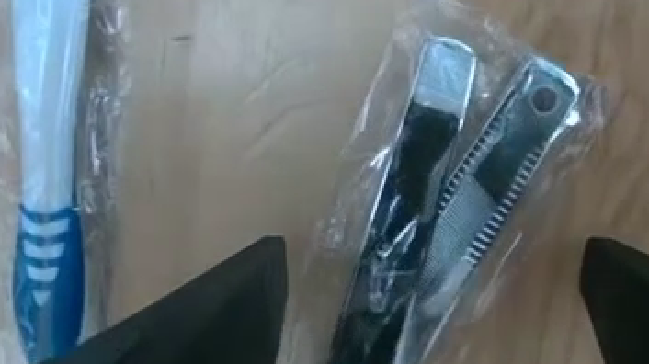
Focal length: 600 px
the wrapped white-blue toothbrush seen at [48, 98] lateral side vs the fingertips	left
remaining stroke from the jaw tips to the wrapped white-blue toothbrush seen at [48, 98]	6 millimeters
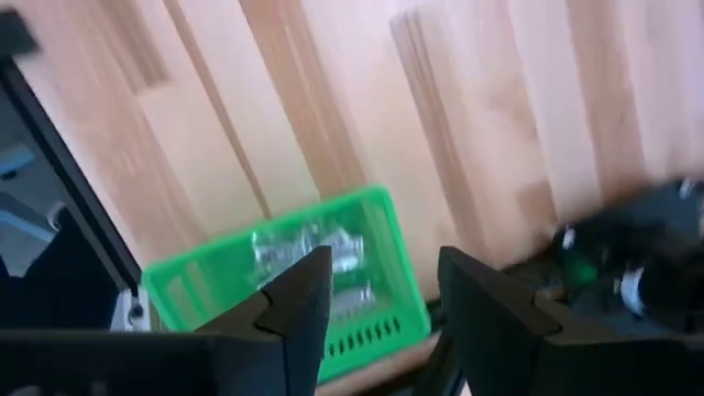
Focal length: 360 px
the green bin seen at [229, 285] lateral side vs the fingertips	left
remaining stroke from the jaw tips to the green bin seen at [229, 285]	132 millimeters
